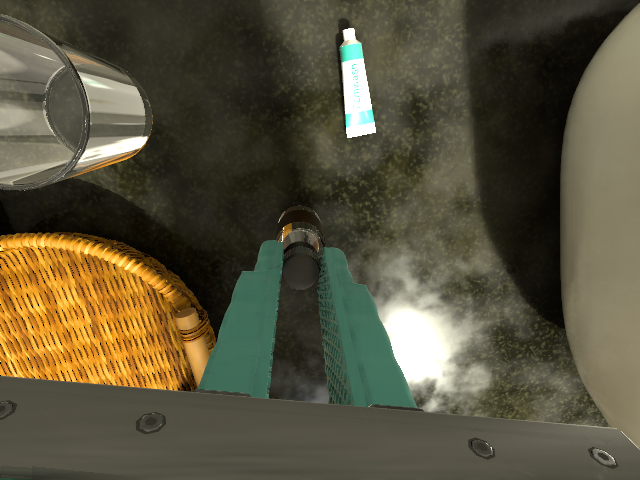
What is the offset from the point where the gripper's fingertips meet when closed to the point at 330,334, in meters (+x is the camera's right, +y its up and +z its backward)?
(0.014, -0.021, 0.067)

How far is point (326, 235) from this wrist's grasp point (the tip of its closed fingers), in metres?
0.08

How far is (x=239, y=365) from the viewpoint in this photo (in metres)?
0.10

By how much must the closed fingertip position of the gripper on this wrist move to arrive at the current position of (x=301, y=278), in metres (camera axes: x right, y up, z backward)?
(0.001, -0.007, 0.004)

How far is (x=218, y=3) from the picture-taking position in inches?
9.51

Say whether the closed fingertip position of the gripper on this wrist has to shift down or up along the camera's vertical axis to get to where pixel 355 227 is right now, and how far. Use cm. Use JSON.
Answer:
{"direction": "up", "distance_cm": 2.3}

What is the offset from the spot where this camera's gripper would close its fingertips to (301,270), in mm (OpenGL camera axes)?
(1, -2, 6)

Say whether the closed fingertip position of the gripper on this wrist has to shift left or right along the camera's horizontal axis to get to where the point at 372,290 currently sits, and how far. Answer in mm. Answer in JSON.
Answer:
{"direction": "right", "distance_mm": 51}

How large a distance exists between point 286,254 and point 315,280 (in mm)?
21

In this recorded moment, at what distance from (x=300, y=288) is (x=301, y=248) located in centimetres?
2.1

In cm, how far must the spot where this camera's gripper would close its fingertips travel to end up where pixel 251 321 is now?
8.8

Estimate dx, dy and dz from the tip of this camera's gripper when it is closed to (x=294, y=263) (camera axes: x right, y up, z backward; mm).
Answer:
(-3, 1, 7)

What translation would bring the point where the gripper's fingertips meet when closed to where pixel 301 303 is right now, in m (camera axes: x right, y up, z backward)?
(-0.004, -0.036, -0.095)

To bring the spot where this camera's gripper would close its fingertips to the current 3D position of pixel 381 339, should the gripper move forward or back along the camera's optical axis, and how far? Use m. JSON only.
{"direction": "back", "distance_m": 0.085}

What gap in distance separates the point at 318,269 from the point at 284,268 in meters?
0.02

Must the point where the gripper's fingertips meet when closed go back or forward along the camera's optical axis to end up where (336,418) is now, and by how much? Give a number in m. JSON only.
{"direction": "back", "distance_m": 0.135}

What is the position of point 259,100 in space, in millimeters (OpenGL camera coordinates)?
(-40, 93, -259)

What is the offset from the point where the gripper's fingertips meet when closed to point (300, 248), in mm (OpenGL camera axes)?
(0, 9, 0)

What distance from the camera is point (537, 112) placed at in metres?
0.27

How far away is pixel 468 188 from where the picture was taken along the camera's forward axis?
285 millimetres
